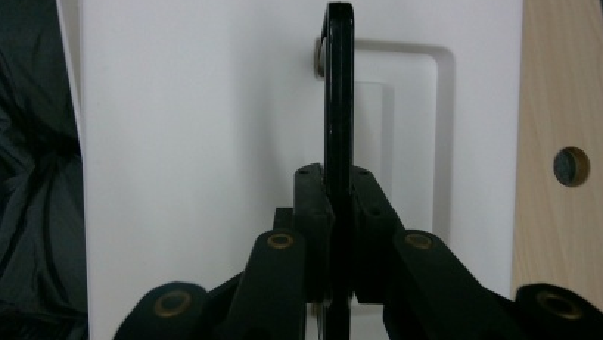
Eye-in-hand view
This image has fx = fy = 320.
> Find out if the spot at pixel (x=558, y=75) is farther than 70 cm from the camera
No.
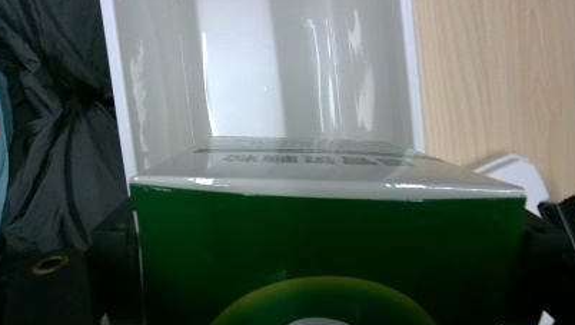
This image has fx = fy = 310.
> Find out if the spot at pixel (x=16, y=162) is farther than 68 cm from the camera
No.
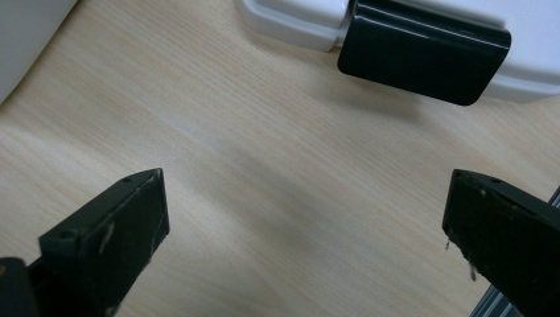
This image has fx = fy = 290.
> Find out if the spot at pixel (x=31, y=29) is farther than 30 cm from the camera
No.
